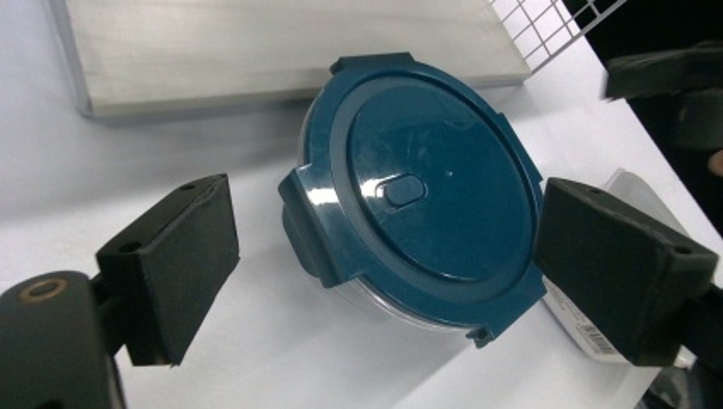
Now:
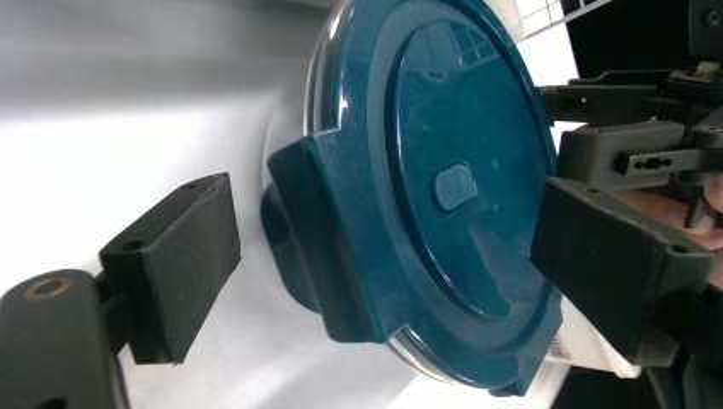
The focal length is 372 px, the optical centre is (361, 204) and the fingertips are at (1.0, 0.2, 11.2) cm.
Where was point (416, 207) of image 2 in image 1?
[371, 204]
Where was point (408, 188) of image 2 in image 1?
[364, 193]
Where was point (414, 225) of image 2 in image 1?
[371, 215]
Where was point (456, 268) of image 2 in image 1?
[409, 238]
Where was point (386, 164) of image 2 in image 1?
[347, 180]
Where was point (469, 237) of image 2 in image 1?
[421, 221]
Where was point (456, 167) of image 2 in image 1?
[405, 177]
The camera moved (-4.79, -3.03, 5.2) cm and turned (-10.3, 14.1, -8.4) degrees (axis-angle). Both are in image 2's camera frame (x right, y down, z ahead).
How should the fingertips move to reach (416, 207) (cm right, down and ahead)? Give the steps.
Same point in image 1: (371, 204)
Lens distortion: small
With the camera's turn undone = (371, 204) rotated by (10.3, -14.1, 8.4) degrees = (283, 130)
Disparity in x = 283 - 416 = -133 px
Pixels from centre = 283 - 361 = -78 px
Depth = (focal length * move right - pixels from centre * move ahead) / disparity = (372 * (-4.79) - (-78) * 5.2) / (-133) = (-1781.88 - (-405.6)) / (-133) = -1376.28 / (-133) = 10.3 cm
Right of the camera = (x - centre x) * depth / focal length = (416 - 361) * 10.3 / 372 = 1.5 cm
Down from the camera = (y - centre y) * depth / focal length = (207 - 204) * 10.3 / 372 = 0.1 cm
From the fingertips = (right, down, depth) - fingertips = (1.5, 0.1, 10.3) - (1.0, 0.2, 11.2) = (0.5, -0.1, -0.9) cm
Would the fingertips close on that exact spot? yes
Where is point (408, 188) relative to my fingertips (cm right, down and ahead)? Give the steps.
Same point in image 1: (364, 193)
Lens distortion: small
With the camera's turn undone = (364, 193) rotated by (10.3, -14.1, 8.4) degrees = (277, 117)
Disparity in x = 277 - 408 = -131 px
Pixels from centre = 277 - 361 = -84 px
Depth = (focal length * move right - pixels from centre * move ahead) / disparity = (372 * (-4.79) - (-84) * 5.2) / (-131) = (-1781.88 - (-436.8)) / (-131) = -1345.08 / (-131) = 10.3 cm
Right of the camera = (x - centre x) * depth / focal length = (408 - 361) * 10.3 / 372 = 1.3 cm
Down from the camera = (y - centre y) * depth / focal length = (188 - 204) * 10.3 / 372 = -0.4 cm
From the fingertips = (right, down, depth) - fingertips = (1.3, -0.4, 10.3) - (1.0, 0.2, 11.2) = (0.3, -0.6, -0.9) cm
Would the fingertips close on that exact spot? yes
